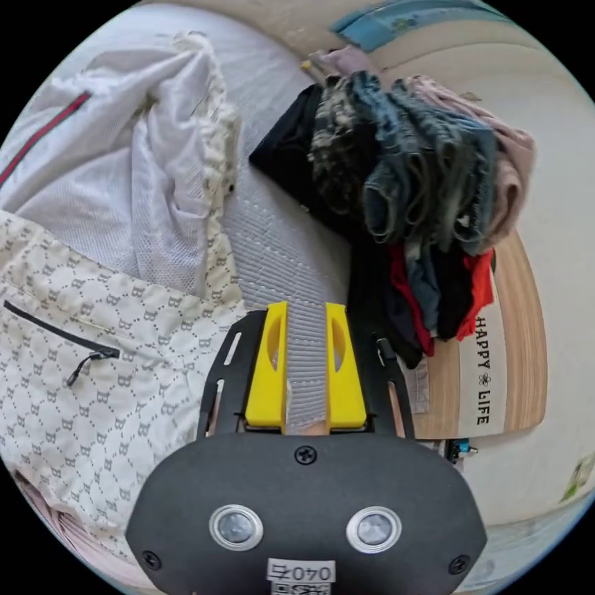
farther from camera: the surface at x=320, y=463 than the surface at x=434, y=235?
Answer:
No.
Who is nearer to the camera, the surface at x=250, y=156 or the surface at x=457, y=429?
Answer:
The surface at x=250, y=156.
